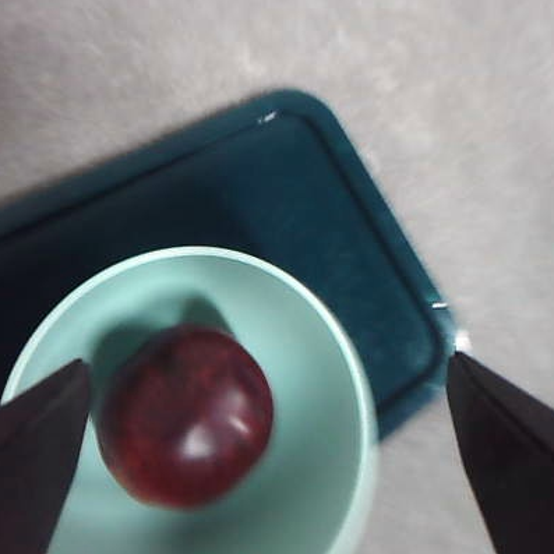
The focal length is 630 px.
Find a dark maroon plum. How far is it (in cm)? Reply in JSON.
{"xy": [186, 415], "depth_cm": 21.3}
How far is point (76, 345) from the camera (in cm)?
23.1
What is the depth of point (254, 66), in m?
0.315
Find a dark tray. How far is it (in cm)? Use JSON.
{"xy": [302, 191], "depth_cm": 30.3}
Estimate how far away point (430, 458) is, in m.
0.291
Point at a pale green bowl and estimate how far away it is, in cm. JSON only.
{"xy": [332, 346], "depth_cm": 23.0}
